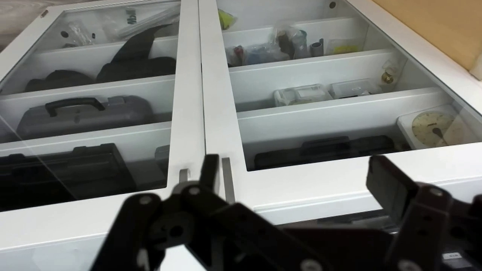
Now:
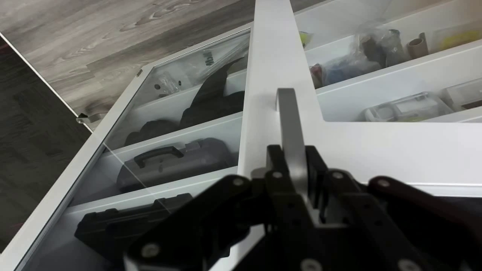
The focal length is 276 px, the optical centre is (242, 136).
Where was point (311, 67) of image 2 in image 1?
[234, 48]
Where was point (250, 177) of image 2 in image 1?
moved
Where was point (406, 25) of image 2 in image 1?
[312, 29]
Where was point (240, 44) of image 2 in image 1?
[168, 10]
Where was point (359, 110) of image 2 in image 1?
[271, 90]
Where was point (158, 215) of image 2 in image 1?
[80, 162]
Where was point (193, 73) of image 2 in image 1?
[111, 28]
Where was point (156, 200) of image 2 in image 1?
[75, 148]
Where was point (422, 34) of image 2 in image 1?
[321, 40]
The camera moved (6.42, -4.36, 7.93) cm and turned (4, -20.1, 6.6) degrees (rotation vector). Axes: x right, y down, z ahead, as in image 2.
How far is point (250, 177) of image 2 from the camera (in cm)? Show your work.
Match in image 1: it moved, so can't triangulate
Depth by eye ~ 17.9 cm
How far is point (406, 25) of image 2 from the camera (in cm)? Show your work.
Match in image 1: (312, 29)
Lens distortion: small
Corrected for the turn = (312, 29) rotated by (-4, 20.1, -6.6) degrees = (412, 21)
Parallax in x = 412 - 406 = 6 px, too small to triangulate
Depth by eye ~ 81.5 cm
